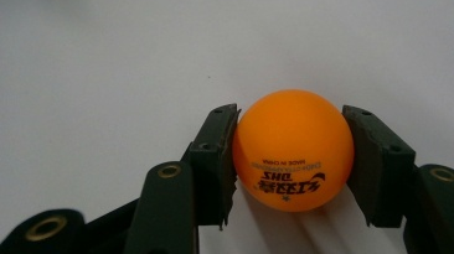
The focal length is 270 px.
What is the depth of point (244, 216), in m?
0.105
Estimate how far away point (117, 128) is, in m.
0.128
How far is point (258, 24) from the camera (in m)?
0.157
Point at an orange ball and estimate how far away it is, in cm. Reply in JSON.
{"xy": [293, 148], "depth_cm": 6.2}
